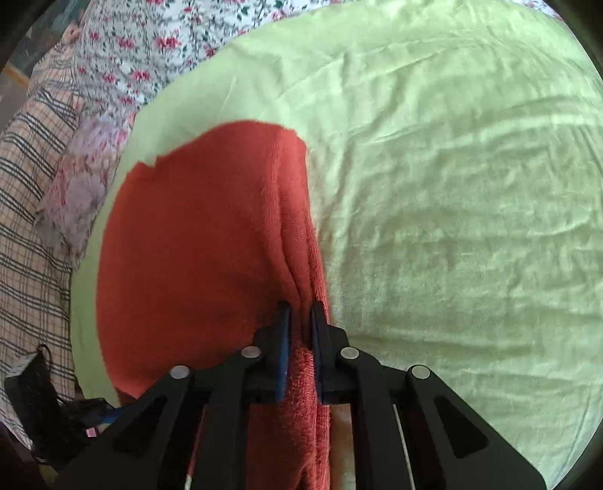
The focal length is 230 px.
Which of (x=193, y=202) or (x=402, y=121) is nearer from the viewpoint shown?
(x=402, y=121)

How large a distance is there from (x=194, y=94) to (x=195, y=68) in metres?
0.09

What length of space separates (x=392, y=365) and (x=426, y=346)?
0.02 m

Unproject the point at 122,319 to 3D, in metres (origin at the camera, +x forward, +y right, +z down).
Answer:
(0.147, -0.150, 0.061)

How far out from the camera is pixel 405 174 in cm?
12.4

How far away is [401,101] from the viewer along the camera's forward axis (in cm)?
13.2

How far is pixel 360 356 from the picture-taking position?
7.4 centimetres

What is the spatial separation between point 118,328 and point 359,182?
228 millimetres

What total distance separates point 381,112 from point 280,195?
0.329 feet

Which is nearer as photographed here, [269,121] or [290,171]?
[290,171]

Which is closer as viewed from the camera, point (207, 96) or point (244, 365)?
point (244, 365)

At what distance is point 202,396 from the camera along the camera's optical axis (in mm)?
63

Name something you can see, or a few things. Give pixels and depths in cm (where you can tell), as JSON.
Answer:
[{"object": "plaid cloth", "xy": [30, 210]}, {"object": "red cloth", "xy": [196, 245], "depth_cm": 13.9}, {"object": "green sheet", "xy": [452, 226], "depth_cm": 9.9}, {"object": "floral bedcover", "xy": [136, 49]}]

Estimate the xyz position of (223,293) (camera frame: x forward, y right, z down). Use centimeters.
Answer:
(12.4, -4.3, 2.5)

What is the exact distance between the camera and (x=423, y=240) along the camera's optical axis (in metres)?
0.11

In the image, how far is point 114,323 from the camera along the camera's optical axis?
151 mm

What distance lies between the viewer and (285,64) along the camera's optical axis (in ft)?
0.61

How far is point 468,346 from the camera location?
7.5 centimetres
